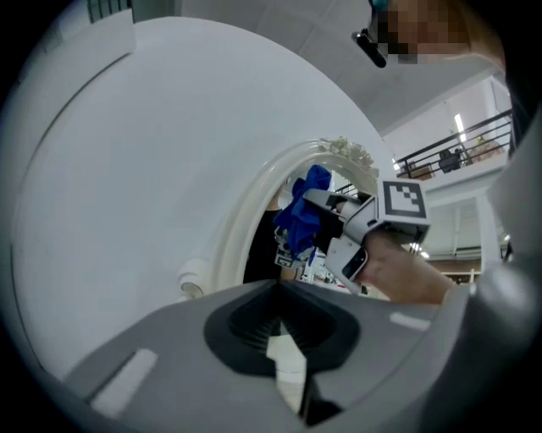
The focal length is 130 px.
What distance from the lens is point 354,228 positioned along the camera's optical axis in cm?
13.8

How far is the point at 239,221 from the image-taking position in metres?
0.185

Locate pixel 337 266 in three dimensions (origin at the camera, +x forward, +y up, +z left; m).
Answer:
(0.149, -0.063, -0.082)

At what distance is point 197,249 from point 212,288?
6.1 cm

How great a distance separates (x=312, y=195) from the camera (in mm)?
215

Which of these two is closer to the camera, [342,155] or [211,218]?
[211,218]

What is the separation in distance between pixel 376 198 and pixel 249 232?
175 mm

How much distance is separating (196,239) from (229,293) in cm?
12.3

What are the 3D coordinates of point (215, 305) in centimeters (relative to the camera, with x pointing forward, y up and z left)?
(6.1, -5.1, 3.3)

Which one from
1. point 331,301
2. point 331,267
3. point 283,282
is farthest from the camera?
point 331,267

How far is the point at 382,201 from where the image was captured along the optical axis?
0.395 feet

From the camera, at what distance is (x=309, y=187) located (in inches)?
9.25

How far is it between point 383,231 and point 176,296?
28.9cm

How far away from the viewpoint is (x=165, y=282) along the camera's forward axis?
0.141 m

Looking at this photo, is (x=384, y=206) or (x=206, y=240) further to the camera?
(x=206, y=240)

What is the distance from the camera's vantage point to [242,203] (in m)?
0.191

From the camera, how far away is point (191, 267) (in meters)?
0.156
